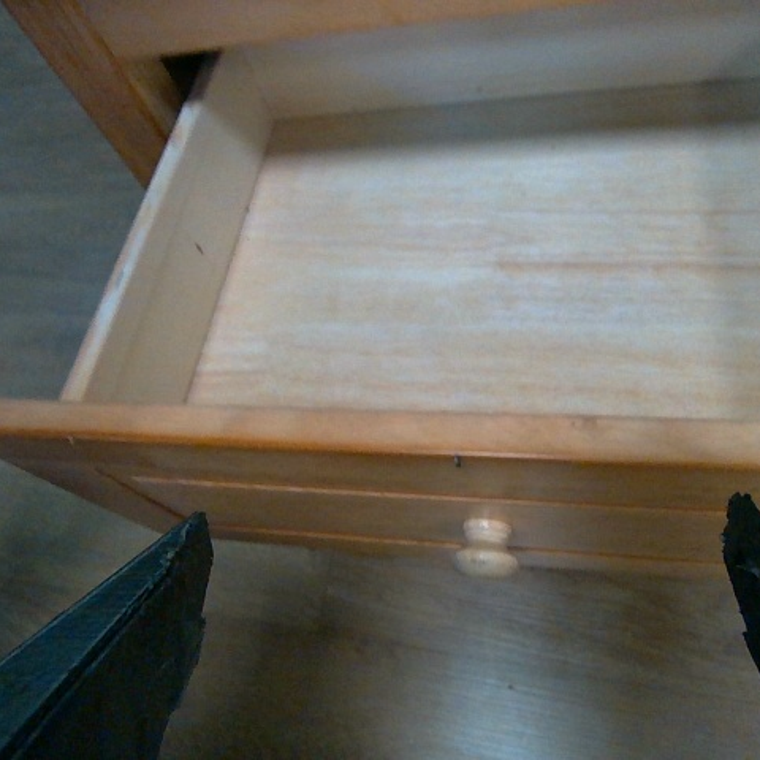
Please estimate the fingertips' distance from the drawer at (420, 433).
The straight-line distance between the gripper tips and the drawer at (420, 433) is 8.5cm.
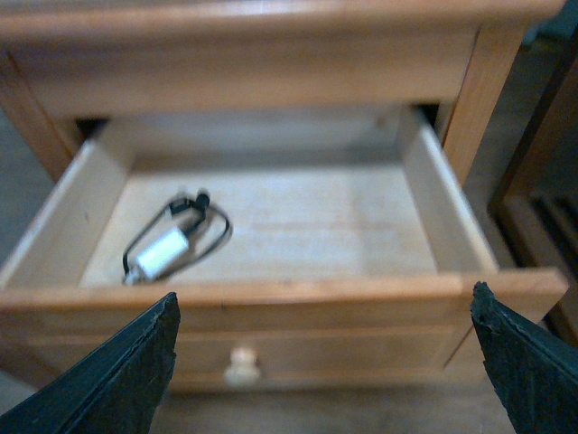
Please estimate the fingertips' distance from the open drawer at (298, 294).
The straight-line distance between the gripper tips and the open drawer at (298, 294) is 10.1cm.
